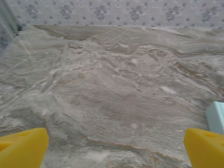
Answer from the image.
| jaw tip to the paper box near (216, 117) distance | 22.4 centimeters |
